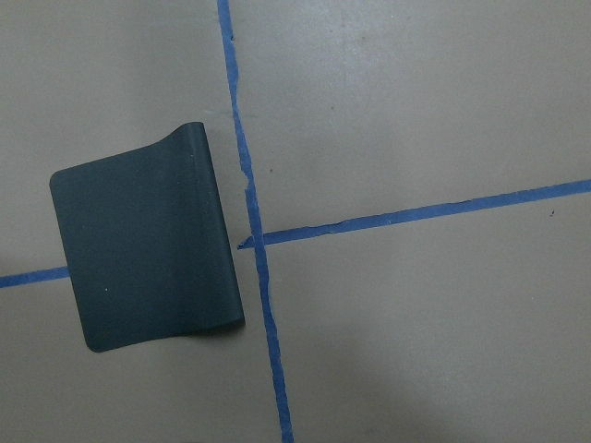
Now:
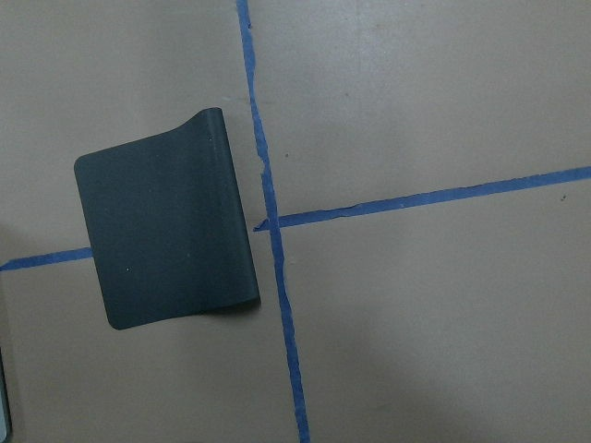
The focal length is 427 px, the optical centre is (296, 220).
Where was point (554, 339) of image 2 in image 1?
[545, 357]
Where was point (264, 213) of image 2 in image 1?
[248, 230]
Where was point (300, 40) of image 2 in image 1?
[284, 52]
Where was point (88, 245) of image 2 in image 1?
[64, 265]
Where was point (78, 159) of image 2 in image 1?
[53, 174]
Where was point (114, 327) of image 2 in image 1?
[92, 349]
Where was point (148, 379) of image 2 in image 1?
[128, 404]
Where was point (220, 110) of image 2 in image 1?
[201, 124]
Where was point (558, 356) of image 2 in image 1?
[549, 375]
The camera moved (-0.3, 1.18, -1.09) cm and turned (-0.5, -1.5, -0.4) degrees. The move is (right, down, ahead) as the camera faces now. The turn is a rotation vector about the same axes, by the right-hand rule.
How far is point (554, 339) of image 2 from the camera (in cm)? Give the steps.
In image 1: (545, 357)
Lens distortion: small
Corrected for the turn = (545, 357) rotated by (0.5, 1.5, 0.4) degrees = (559, 357)
Shift in y = 357 − 339 = 18 px
Pixels from centre = 357 − 220 = 137 px
Depth = (focal length × move down − pixels from centre × move ahead) / shift = (427 × 1.18 − 137 × (-1.09)) / 18 = (503.86 − (-149.33)) / 18 = 653.19 / 18 = 36.3 cm
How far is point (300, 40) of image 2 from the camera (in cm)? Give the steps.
In image 1: (284, 52)
Lens distortion: small
Corrected for the turn = (284, 52) rotated by (0.5, 1.5, 0.4) degrees = (296, 48)
Shift in y = 48 − 40 = 8 px, too small to triangulate
Estimated depth ≈ 38.1 cm
